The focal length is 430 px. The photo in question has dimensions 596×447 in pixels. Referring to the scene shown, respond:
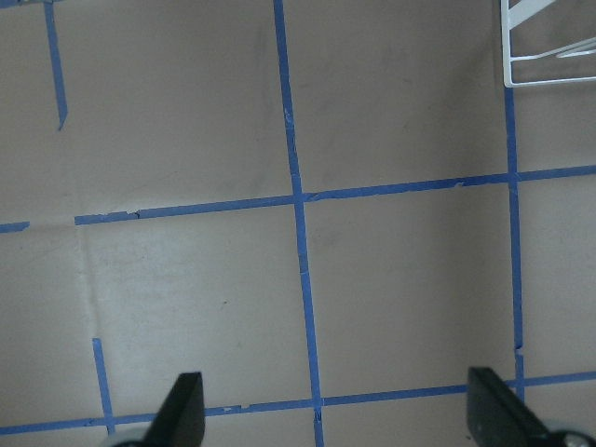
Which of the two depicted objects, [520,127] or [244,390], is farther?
[244,390]

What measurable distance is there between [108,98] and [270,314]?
0.295 meters

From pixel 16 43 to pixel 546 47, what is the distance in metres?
0.564

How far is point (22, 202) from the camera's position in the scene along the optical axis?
0.478 m

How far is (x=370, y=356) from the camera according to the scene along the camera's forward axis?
1.640 ft

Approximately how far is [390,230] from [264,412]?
0.845 feet

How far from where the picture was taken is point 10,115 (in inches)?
18.37

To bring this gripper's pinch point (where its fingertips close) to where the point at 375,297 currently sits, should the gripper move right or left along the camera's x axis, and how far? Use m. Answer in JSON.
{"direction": "right", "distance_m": 0.074}

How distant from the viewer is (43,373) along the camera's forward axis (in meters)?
0.502

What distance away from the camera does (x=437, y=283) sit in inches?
19.28

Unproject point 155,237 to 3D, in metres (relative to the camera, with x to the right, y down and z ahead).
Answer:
(-0.161, 0.015, 0.483)

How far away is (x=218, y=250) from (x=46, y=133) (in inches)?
8.87

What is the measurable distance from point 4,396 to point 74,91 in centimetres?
36.3

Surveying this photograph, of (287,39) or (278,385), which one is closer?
(287,39)

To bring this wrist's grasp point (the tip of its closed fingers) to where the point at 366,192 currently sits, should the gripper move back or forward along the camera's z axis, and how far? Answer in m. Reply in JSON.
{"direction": "forward", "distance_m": 0.317}

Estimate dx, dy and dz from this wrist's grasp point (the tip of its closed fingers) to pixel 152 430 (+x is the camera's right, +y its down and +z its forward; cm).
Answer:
(-5.0, -0.4, -4.9)

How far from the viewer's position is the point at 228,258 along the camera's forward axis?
1.594 ft

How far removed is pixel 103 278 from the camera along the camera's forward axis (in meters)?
0.488

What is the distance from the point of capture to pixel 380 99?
18.32 inches

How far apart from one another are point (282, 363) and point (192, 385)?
0.384 m

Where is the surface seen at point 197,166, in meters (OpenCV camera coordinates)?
(-0.112, -0.063, 0.474)

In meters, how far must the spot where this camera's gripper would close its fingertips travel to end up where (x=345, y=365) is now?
0.360

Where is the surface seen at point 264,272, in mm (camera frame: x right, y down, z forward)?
(-39, 55, 488)

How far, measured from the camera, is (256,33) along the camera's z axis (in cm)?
45.7

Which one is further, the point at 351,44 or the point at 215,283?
the point at 215,283
